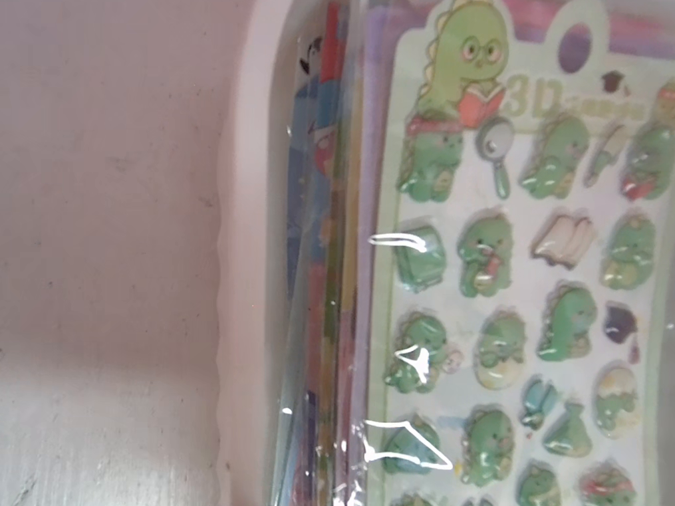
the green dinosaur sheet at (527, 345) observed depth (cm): 13.8
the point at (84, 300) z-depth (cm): 12.6
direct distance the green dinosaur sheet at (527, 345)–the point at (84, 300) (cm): 13.0
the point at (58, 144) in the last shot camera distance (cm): 12.3
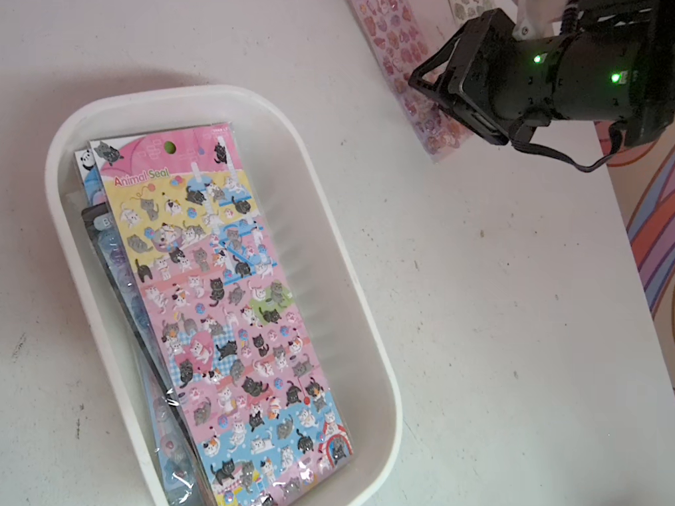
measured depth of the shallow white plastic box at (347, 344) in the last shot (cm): 30.0
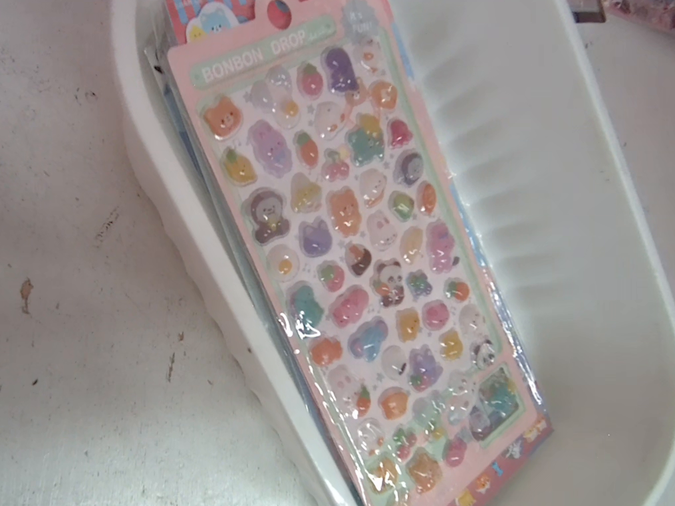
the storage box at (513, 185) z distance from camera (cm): 23.0
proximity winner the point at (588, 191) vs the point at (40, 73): point at (40, 73)
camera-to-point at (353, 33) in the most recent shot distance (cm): 19.3
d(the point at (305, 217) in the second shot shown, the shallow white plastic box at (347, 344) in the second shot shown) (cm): 8.3
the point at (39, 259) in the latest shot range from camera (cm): 13.4
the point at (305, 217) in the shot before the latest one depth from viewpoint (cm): 30.2
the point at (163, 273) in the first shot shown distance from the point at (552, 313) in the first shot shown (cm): 11.4
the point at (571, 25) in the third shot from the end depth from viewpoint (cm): 13.0
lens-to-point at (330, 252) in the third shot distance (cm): 17.7
